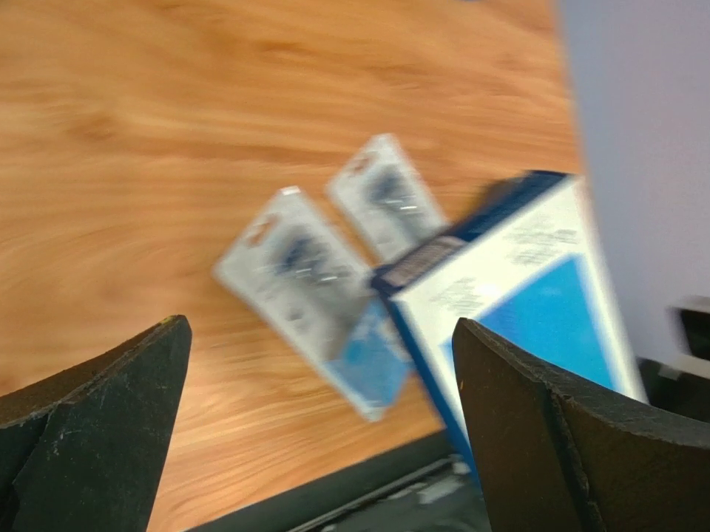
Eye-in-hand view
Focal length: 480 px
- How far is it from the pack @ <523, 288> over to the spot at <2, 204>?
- 300 mm
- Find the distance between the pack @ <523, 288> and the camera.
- 265 mm
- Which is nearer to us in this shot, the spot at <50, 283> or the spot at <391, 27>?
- the spot at <50, 283>
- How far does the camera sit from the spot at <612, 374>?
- 287 mm
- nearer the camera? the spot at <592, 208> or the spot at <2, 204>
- the spot at <2, 204>
